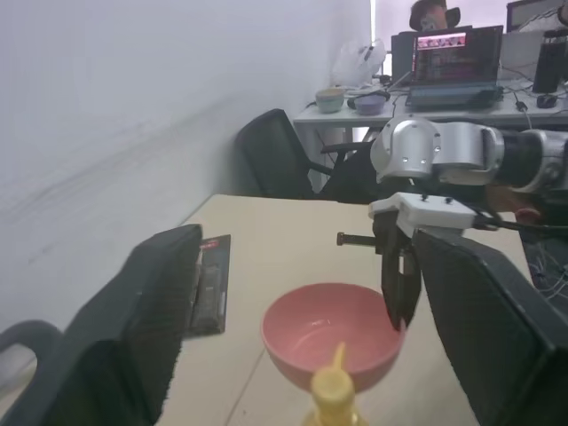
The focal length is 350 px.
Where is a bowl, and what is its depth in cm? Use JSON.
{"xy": [316, 317], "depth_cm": 35.6}
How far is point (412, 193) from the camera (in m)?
0.323
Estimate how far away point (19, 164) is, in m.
0.556
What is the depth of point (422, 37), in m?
1.352
